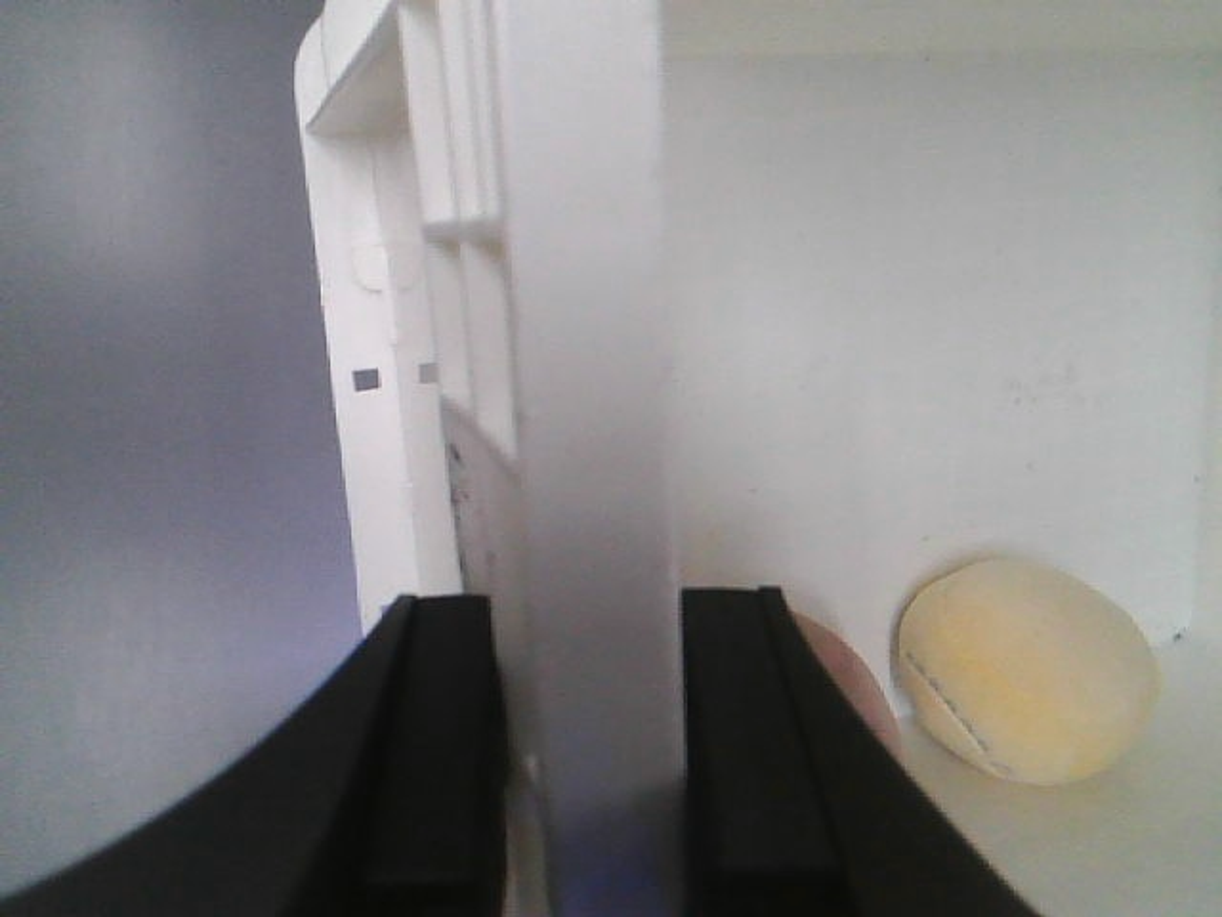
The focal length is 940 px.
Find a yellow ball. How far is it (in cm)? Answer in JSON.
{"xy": [1028, 673], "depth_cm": 32.1}
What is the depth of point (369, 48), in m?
0.171
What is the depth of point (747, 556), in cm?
35.6
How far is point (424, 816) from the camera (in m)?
0.076
